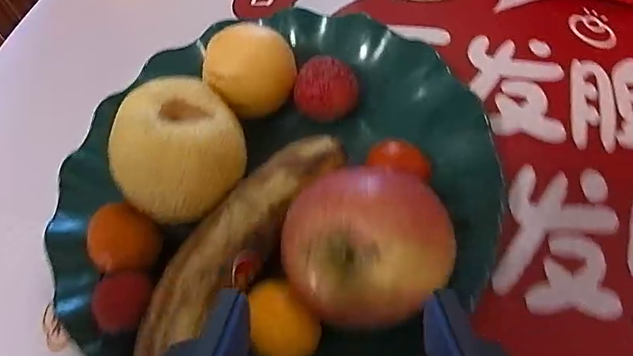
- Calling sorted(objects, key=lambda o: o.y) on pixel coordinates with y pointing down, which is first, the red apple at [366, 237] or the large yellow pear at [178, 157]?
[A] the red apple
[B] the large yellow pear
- B
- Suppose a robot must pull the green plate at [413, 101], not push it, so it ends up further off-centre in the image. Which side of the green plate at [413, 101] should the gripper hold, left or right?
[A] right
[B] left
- A
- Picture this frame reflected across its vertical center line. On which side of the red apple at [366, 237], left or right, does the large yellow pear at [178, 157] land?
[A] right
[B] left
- A
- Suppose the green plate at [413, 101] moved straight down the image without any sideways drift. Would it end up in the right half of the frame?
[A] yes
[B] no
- A
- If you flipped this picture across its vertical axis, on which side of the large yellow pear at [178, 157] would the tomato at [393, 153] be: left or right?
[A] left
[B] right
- A
